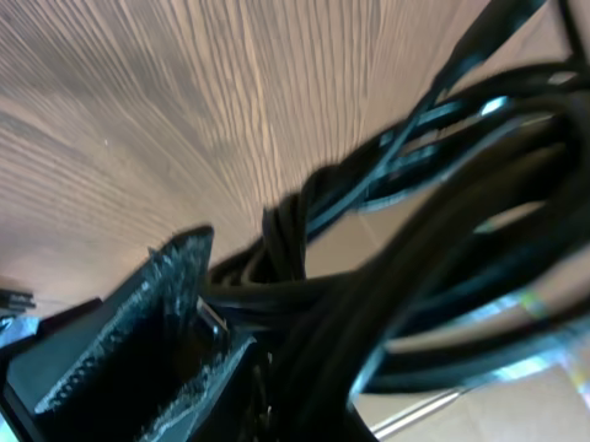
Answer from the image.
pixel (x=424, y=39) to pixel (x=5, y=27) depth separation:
20 cm
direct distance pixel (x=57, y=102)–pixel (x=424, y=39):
35 cm
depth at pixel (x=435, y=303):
8 cm
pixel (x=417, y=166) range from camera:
13 cm
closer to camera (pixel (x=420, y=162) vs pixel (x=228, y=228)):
pixel (x=420, y=162)
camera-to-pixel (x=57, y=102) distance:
27 cm
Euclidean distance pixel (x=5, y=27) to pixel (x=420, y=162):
23 cm
